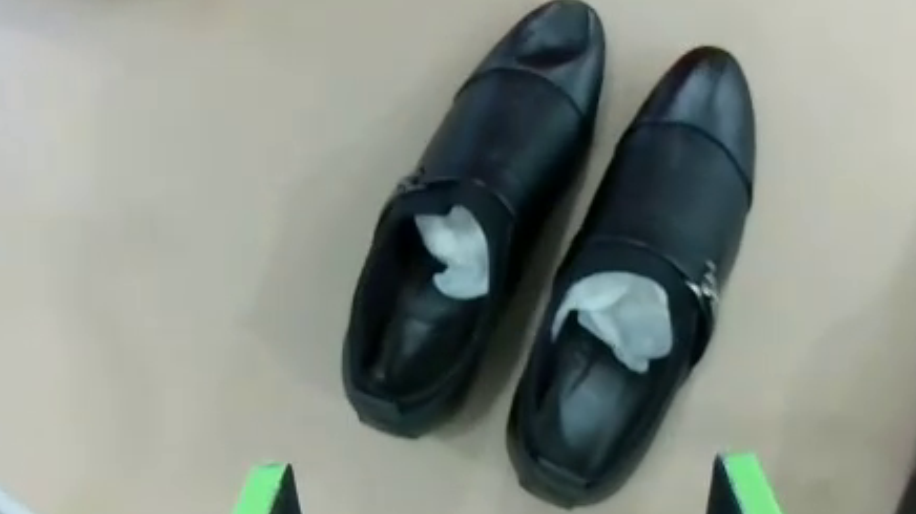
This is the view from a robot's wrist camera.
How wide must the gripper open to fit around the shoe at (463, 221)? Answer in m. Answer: roughly 0.073 metres
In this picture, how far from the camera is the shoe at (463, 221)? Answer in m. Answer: Looks like 0.386 metres.
